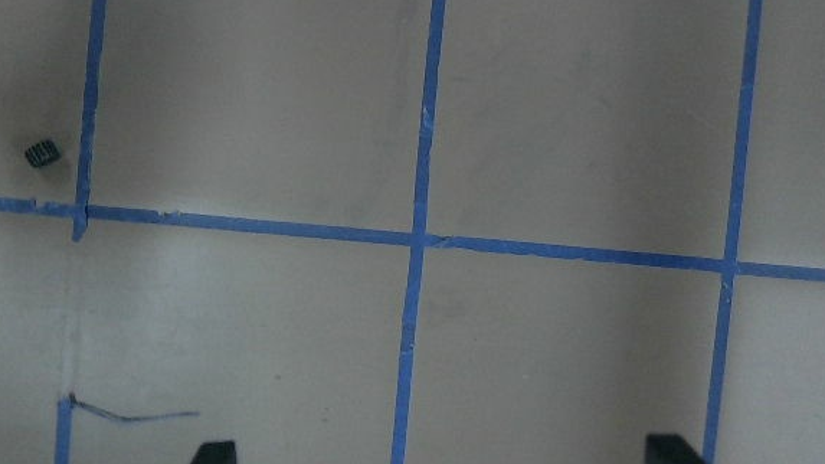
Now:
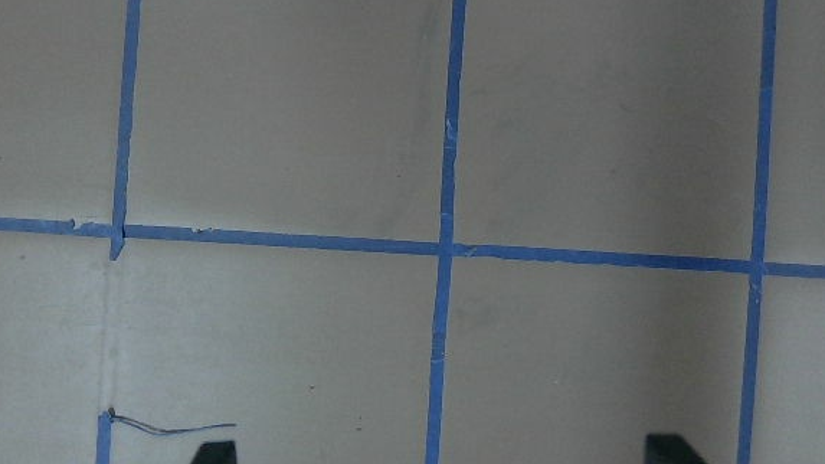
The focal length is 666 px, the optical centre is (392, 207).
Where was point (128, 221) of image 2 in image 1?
[92, 201]
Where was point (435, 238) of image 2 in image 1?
[408, 228]
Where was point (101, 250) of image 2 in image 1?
[63, 230]
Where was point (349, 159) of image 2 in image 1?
[322, 144]
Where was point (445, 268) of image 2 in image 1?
[417, 259]
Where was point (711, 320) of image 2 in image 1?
[683, 318]
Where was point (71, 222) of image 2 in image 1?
[31, 201]
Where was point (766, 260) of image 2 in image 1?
[739, 259]
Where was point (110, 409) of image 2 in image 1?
[70, 395]
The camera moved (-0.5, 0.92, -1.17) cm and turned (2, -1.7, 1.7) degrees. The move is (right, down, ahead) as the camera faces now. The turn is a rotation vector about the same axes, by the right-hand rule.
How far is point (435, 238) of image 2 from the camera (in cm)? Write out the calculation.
Same point in image 1: (408, 228)
Lens distortion: small
Corrected for the turn = (408, 228) rotated by (-2, 1.7, -1.7) degrees = (429, 251)
Parallax in y = 251 - 238 = 13 px
Pixels from centre = 251 - 207 = 44 px
Depth = (focal length * move down - pixels from centre * move ahead) / parallax = (666 * 0.92 - 44 * (-1.17)) / 13 = (612.72 - (-51.48)) / 13 = 664.2 / 13 = 51.1 cm
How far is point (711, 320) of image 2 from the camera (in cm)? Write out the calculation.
Same point in image 1: (683, 318)
Lens distortion: small
Corrected for the turn = (683, 318) rotated by (-2, 1.7, -1.7) degrees = (712, 335)
Parallax in y = 335 - 320 = 15 px
Pixels from centre = 335 - 207 = 128 px
Depth = (focal length * move down - pixels from centre * move ahead) / parallax = (666 * 0.92 - 128 * (-1.17)) / 15 = (612.72 - (-149.76)) / 15 = 762.48 / 15 = 50.8 cm
